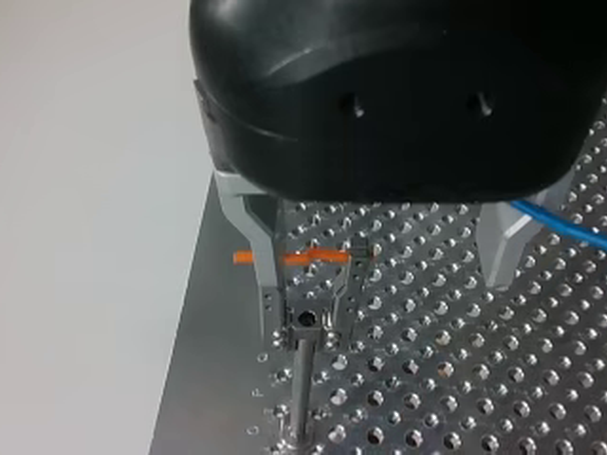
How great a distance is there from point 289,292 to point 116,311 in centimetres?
9.9

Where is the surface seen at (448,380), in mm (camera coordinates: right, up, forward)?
(81, -85, 315)

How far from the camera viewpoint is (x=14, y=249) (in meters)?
0.37

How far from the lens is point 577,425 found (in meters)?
0.30

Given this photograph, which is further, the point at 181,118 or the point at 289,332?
the point at 181,118

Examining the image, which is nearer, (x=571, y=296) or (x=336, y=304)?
(x=336, y=304)

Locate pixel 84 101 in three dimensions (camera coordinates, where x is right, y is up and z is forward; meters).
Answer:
(-0.168, 0.097, 0.462)

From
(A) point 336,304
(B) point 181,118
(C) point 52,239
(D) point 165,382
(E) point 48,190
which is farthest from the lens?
(B) point 181,118

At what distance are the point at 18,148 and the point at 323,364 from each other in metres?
0.27

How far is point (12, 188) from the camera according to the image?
400mm

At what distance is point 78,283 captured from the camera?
13.87 inches

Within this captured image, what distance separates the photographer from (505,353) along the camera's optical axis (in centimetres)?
32.5

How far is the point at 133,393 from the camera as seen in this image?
1.015 feet

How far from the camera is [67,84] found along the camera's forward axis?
0.48m

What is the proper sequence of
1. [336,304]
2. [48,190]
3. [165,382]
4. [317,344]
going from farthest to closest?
[48,190] > [165,382] > [317,344] > [336,304]

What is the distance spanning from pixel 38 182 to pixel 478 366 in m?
0.31

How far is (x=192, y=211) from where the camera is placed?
38.8 cm

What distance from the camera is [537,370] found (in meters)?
0.32

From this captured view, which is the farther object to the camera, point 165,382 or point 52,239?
point 52,239

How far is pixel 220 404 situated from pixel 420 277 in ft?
0.46

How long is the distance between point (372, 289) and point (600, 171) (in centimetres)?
20.7

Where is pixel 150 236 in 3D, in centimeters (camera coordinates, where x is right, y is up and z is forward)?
(-9.7, -0.6, 37.5)
